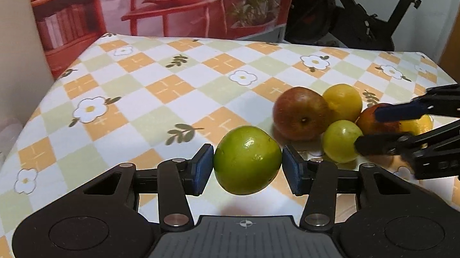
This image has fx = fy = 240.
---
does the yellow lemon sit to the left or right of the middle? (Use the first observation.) right
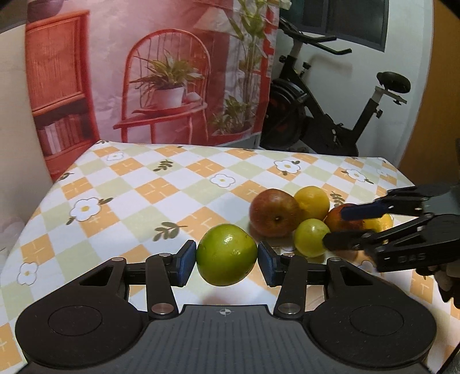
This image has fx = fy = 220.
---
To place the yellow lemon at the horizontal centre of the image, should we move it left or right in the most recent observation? left
